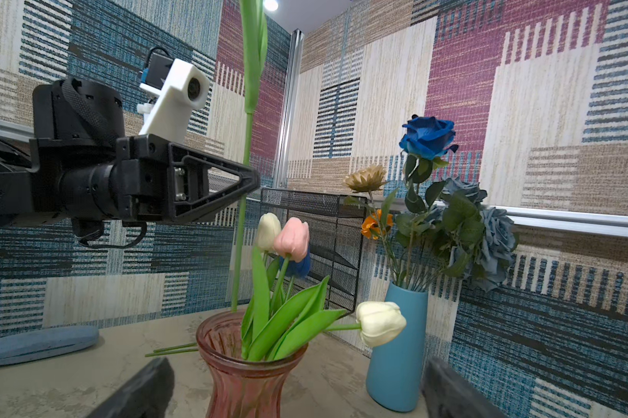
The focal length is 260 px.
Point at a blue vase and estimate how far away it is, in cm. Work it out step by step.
Location: (396, 351)
Opposite edges: (388, 408), (408, 290)
Size in the image = sqrt((408 - 388)^2 + (408 - 290)^2) = 120 px
Real size: about 21.3 cm
Distance from the camera = focal length * real size / size in the image = 260 * 21.3 / 120 = 46.1 cm
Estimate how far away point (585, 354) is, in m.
0.44
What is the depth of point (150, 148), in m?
0.21
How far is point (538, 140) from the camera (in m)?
0.49
